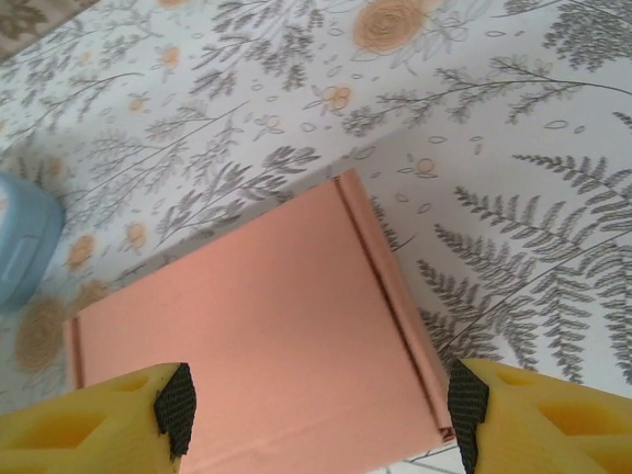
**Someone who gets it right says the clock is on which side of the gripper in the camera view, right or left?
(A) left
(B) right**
(A) left

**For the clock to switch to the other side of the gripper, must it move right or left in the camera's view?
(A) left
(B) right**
(B) right

